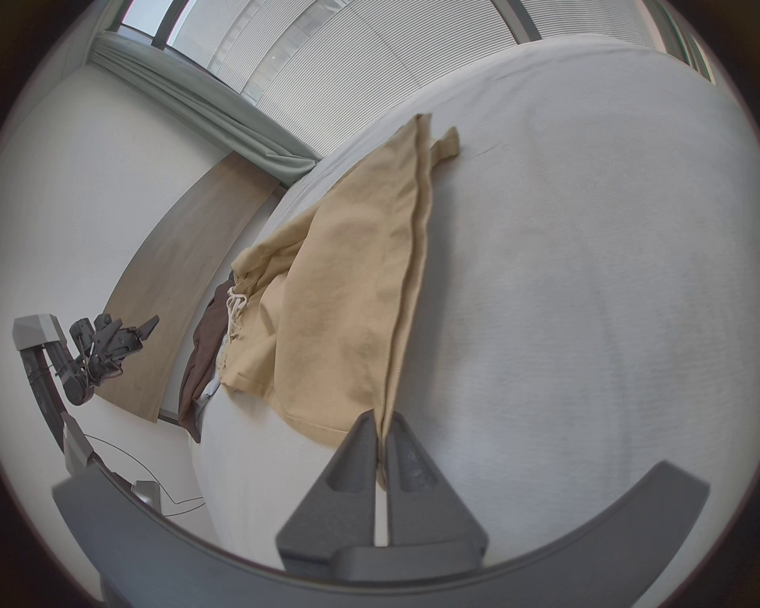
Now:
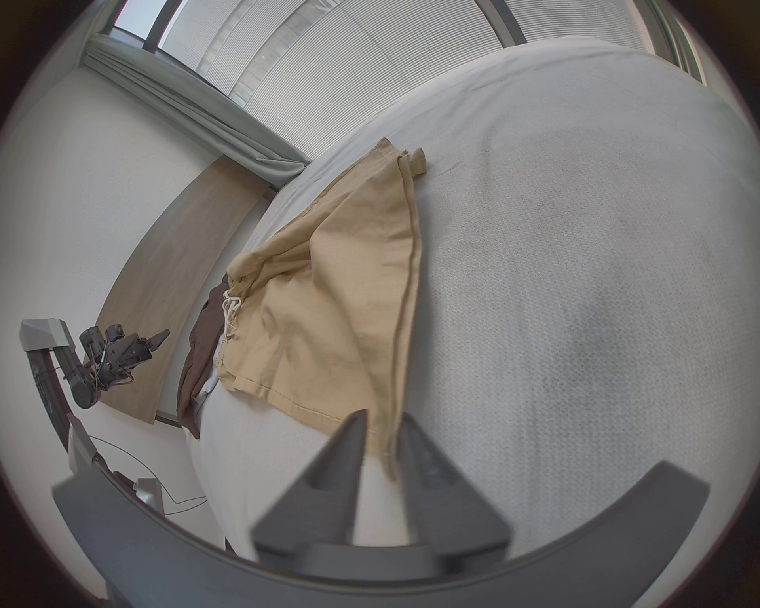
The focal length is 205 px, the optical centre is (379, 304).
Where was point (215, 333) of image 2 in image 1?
[219, 333]
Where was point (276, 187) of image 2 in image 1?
[286, 184]
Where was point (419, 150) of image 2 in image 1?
[453, 128]
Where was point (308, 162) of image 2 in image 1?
[319, 159]
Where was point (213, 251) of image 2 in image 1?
[221, 247]
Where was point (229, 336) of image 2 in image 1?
[233, 336]
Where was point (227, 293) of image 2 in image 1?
[232, 290]
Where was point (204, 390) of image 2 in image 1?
[206, 392]
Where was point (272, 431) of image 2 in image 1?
[275, 451]
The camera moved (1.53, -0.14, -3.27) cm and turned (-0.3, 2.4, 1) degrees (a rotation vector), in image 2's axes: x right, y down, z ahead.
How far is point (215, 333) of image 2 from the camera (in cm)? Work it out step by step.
Same point in image 1: (219, 333)
Lens distortion: too large to triangulate
Depth by eye: about 39.5 cm
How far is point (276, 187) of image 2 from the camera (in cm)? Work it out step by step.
Same point in image 1: (286, 184)
Lens distortion: too large to triangulate
Depth by eye: about 114.7 cm
